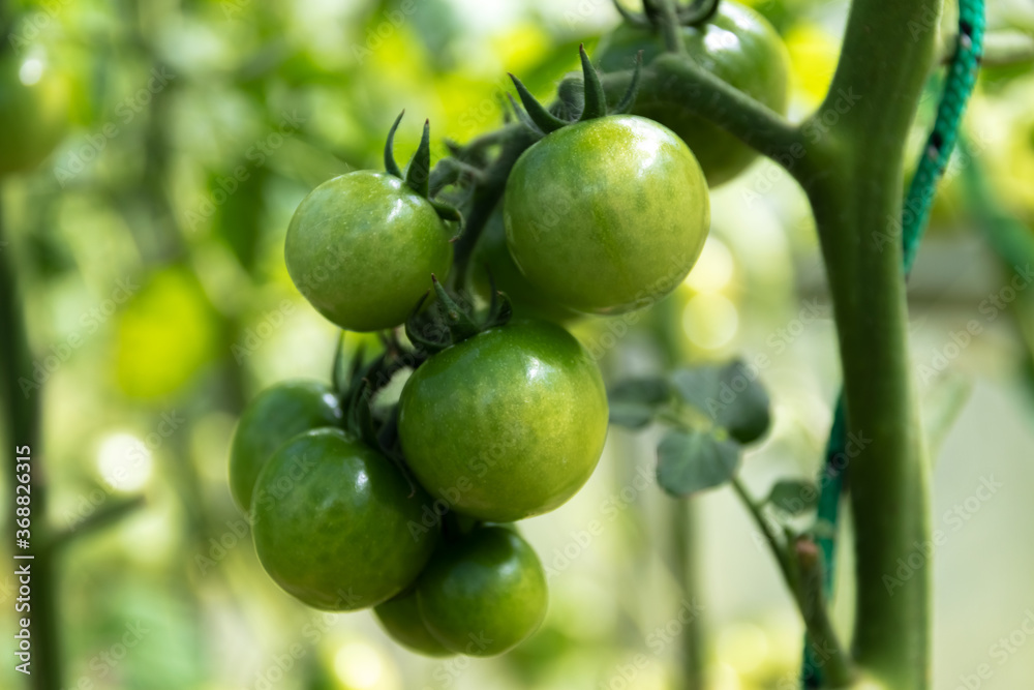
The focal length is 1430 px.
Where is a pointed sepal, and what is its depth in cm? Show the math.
Position in the image: (421, 163)
Edges: (416, 191), (428, 120)
Span in pixels = √((428 − 416)² + (191 − 120)²) = 72 px
Actual span ≈ 1.7 cm
Distance = focal length × actual span ÷ span in pixels = 1430 × 1.7 ÷ 72 = 33.8 cm
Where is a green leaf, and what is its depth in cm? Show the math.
Position in the image: (727, 397)
Edges: (680, 369), (769, 423)
Span in pixels = √((769 − 680)² + (423 − 369)²) = 104 px
Actual span ≈ 2.9 cm
Distance = focal length × actual span ÷ span in pixels = 1430 × 2.9 ÷ 104 = 39.9 cm
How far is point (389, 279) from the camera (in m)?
0.32
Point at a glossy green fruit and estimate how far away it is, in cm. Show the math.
Position in the image: (506, 421)
Edges: (411, 467), (599, 376)
Span in pixels = √((599 − 411)² + (467 − 376)²) = 209 px
Actual span ≈ 4.7 cm
Distance = focal length × actual span ÷ span in pixels = 1430 × 4.7 ÷ 209 = 32.2 cm
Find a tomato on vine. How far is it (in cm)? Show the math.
Position in the image: (604, 204)
Edges: (581, 51), (631, 309)
Span in pixels = √((631 − 581)² + (309 − 51)²) = 263 px
Actual span ≈ 5.7 cm
Distance = focal length × actual span ÷ span in pixels = 1430 × 5.7 ÷ 263 = 31.0 cm
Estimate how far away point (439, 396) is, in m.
0.32
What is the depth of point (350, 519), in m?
0.34
